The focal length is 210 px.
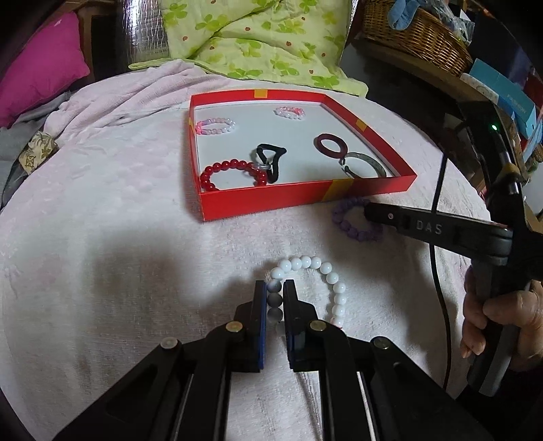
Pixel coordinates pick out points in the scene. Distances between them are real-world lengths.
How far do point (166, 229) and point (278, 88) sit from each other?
495 mm

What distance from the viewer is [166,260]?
0.146 meters

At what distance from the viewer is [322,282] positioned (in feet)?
0.503

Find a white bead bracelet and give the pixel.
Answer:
[322, 271]

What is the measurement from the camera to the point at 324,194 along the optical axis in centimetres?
19.0

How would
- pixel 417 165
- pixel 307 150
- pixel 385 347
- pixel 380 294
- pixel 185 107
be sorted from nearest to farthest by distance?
pixel 385 347 < pixel 380 294 < pixel 307 150 < pixel 417 165 < pixel 185 107

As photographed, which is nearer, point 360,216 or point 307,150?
point 360,216

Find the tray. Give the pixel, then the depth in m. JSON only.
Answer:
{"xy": [272, 204], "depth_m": 0.179}

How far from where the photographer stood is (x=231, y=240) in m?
0.166

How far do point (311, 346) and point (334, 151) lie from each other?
0.230 meters

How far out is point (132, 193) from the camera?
180mm

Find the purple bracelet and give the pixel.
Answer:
[353,224]

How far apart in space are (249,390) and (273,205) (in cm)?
14.6

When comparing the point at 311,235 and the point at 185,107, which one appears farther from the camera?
the point at 185,107

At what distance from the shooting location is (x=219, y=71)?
0.453 meters

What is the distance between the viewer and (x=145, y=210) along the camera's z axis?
170 mm

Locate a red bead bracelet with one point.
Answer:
(231, 170)

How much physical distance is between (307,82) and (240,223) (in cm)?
57.8

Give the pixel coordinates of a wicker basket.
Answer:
(417, 37)

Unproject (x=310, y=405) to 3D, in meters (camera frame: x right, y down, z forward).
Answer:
(0.026, 0.114, 0.101)

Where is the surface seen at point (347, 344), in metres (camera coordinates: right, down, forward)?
(0.028, 0.042, 0.066)

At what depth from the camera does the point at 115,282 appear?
12.7cm

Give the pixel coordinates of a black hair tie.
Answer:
[272, 156]
